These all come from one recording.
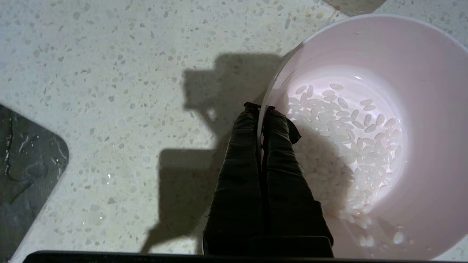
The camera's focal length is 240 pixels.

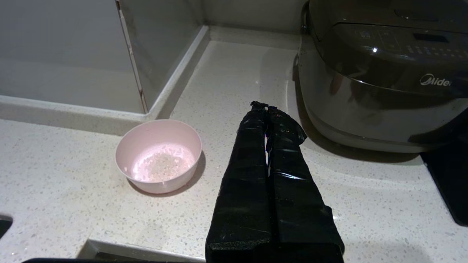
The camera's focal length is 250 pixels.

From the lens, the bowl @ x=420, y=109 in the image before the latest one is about 157 mm away.
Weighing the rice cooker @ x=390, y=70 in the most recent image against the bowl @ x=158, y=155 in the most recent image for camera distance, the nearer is the rice cooker.
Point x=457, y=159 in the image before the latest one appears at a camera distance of 143 mm.
